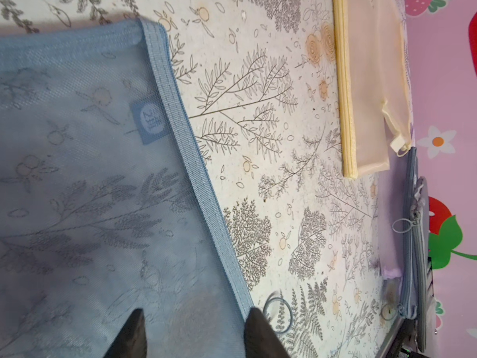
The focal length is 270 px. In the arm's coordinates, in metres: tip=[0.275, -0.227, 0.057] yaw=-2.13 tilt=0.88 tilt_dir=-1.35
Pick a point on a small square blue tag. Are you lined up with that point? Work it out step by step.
Small square blue tag: pixel (149, 116)
Spot straight below the gripper: (137, 284)
Gap right in the image ≈ 0.005 m
Gap up in the image ≈ 0.080 m
Image right, in the arm's axes = (cos(yaw), sin(yaw)) = (cos(-2.13), sin(-2.13)) = (-0.531, -0.848)
Image up, in the arm's axes = (-sin(yaw), cos(yaw)) = (0.848, -0.531)
Move = gap right · image right + gap up · image up = 0.005 · (-0.531, -0.848) + 0.080 · (0.848, -0.531) = (0.065, -0.047) m
New position = tip + move = (0.275, -0.227) + (0.065, -0.047) = (0.340, -0.274) m
Distance to move = √(0.065² + (-0.047)²) = 0.080 m
Lined up (within 0.02 m)? 0.080 ≥ 0.02, so no
